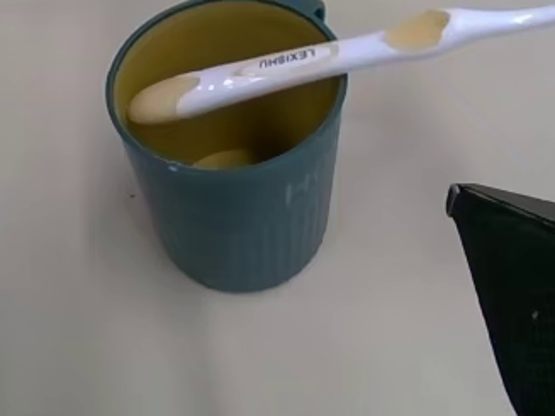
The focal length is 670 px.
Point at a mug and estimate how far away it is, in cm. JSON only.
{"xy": [235, 180], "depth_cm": 20.5}
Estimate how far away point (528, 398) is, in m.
0.082
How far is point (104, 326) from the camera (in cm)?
26.4
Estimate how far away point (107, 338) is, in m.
0.261
